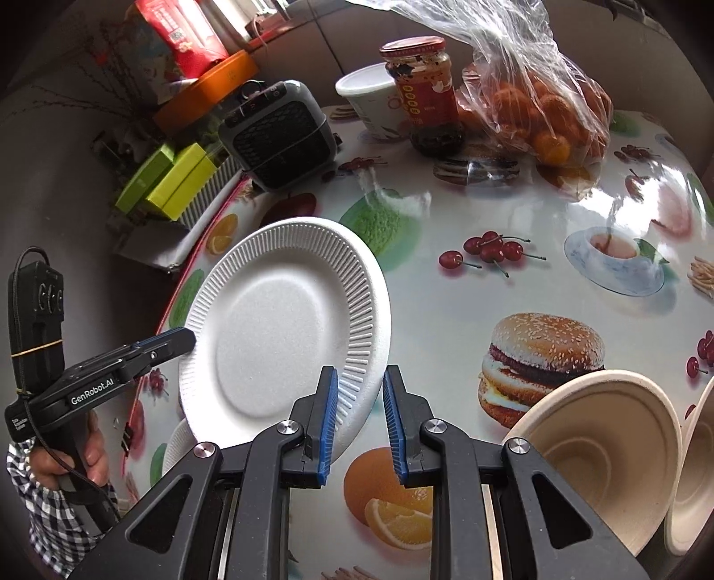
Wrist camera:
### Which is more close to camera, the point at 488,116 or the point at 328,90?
point at 488,116

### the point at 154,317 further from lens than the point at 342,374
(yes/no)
Yes

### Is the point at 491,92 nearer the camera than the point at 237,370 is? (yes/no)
No

